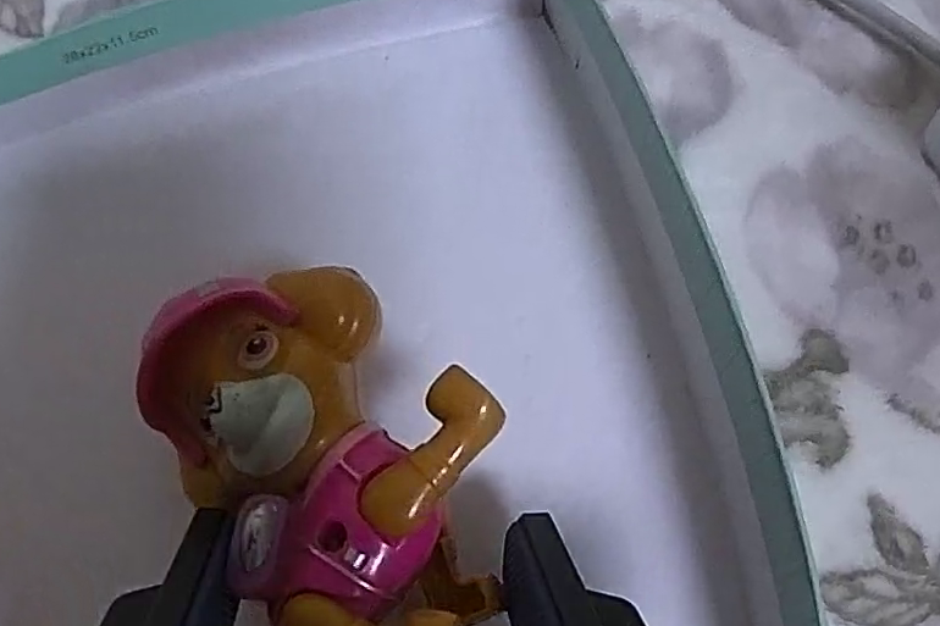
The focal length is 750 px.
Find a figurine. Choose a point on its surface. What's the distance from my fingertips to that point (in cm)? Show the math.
Where the fingertips would meet: at (370, 538), depth ≈ 12.9 cm
Figurine: at (244, 366), depth ≈ 11.4 cm
Forward = object depth − fingertip depth = 11.4 − 12.9 = -1.5 cm
Right of the fingertips ≈ -1.9 cm
Down from the fingertips ≈ -3.1 cm
Distance = √(forward² + right² + down²) = √((-1.5)² + (-1.9)² + (-3.1)²) = 3.9 cm
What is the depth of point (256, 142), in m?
0.177
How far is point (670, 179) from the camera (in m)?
0.128
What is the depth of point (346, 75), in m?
0.181
